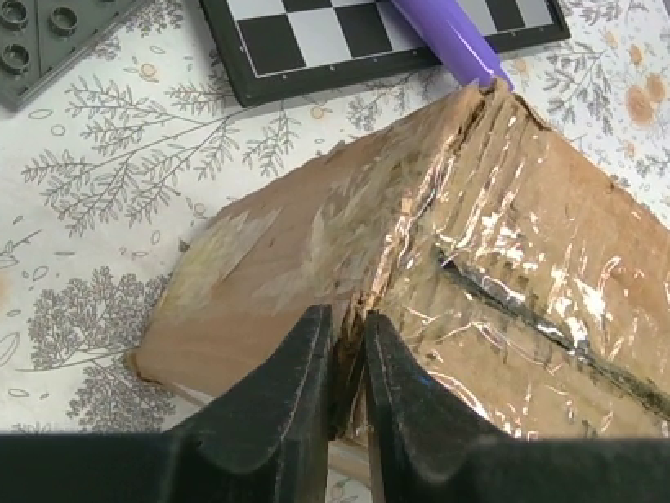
<question>Along the viewing direction, how far away is the point at (613, 242)?</question>
<answer>19.3 centimeters.</answer>
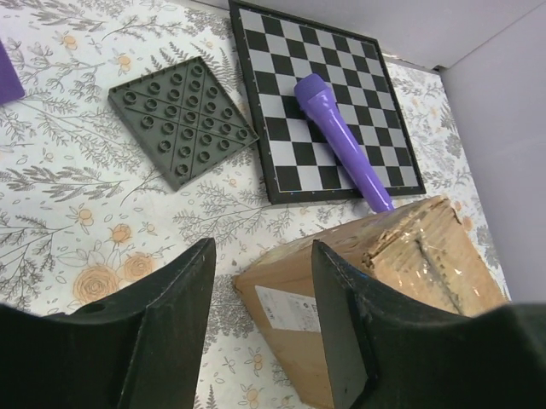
<question>Along the viewing direction, how far away is the point at (55, 14)?</question>
<answer>37.1 centimeters.</answer>
